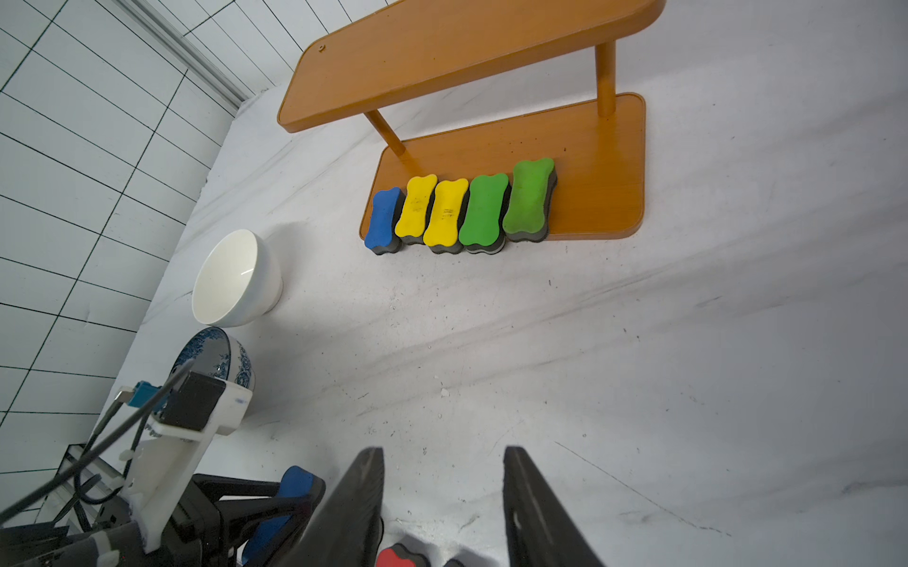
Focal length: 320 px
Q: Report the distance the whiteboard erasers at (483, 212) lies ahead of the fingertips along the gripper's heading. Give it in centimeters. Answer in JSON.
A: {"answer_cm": 23.0}
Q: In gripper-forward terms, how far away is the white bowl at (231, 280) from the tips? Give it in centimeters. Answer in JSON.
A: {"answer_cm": 32.2}
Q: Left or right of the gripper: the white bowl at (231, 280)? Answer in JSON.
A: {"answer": "left"}
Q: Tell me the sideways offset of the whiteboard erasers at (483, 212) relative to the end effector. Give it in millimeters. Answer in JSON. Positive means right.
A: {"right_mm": 36}
